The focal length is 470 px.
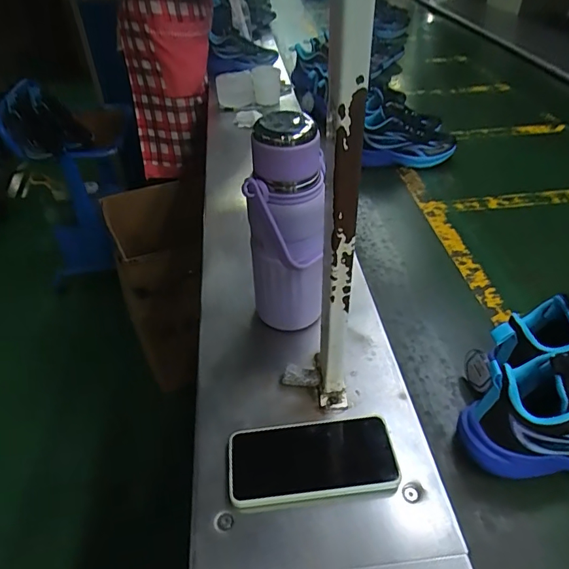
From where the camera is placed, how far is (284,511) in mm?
434

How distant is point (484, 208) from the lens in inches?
33.30

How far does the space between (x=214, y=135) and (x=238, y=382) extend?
785 mm

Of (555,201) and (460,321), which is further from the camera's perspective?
(555,201)

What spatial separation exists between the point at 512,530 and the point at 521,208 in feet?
1.921

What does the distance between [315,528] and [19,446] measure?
1.806m

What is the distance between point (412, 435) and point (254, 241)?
0.276 meters

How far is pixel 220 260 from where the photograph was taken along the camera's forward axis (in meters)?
0.744

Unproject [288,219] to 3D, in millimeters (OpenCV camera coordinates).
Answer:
(5, -69, 495)

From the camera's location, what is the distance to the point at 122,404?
5.555ft

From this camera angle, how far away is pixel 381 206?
0.893 m

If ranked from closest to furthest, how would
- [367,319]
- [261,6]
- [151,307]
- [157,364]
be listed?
[367,319] < [151,307] < [157,364] < [261,6]

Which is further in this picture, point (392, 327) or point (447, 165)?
point (447, 165)

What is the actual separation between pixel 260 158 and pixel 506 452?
37.4cm

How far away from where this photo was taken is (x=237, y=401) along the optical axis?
527 millimetres

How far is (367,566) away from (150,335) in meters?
0.965

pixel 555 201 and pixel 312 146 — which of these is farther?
pixel 555 201

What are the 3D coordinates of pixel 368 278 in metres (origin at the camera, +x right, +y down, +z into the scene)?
(0.125, -0.008, 0.695)

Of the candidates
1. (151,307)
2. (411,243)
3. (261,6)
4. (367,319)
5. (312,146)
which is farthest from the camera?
(261,6)

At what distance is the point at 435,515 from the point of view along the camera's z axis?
1.391 feet

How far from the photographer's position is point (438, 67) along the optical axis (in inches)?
60.80

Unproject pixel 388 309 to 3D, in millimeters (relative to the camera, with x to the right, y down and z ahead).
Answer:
(147, 35, 656)

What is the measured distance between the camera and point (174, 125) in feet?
4.513
